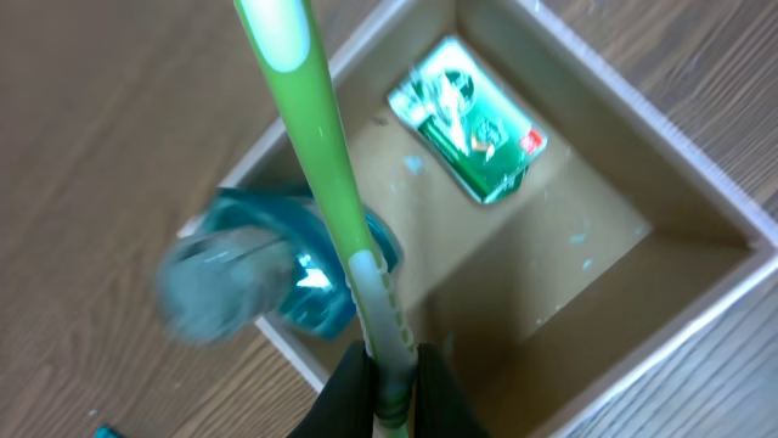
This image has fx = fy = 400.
### What's the overall length of the small green packet at (450, 102), in millimeters? Tell me briefly.
The estimate for the length of the small green packet at (450, 102) is 94 millimeters.

### Do you know how wide the small green packet at (450, 102) is, in millimeters? Tell me briefly.
To fit around the small green packet at (450, 102), the fingers should spread 52 millimeters.

